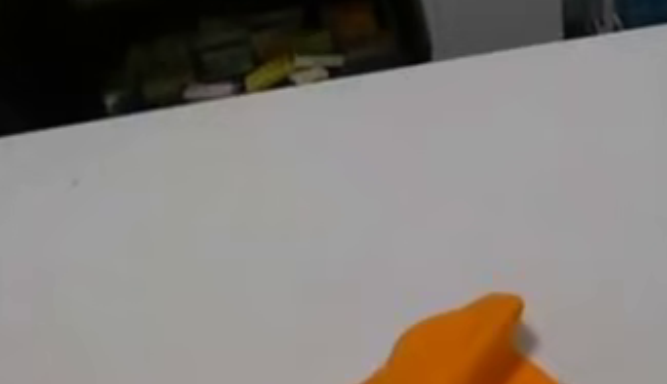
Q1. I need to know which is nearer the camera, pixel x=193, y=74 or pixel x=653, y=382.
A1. pixel x=653, y=382

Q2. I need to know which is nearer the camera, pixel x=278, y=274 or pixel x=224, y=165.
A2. pixel x=278, y=274

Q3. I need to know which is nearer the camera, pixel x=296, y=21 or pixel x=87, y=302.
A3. pixel x=87, y=302

